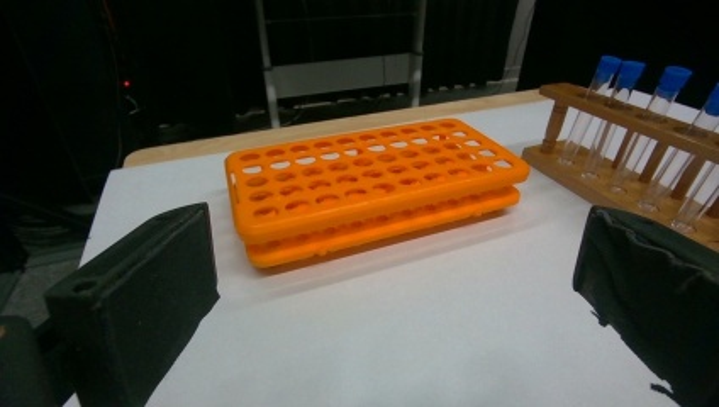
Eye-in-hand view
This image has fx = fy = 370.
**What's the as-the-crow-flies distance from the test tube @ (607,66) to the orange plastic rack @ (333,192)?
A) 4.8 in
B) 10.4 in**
B

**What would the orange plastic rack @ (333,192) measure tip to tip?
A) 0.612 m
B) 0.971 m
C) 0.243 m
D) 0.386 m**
C

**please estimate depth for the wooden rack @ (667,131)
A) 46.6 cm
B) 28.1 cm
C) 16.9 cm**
B

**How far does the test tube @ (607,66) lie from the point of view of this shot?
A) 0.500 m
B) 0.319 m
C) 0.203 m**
B

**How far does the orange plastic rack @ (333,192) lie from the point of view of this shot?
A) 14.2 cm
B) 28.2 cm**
B

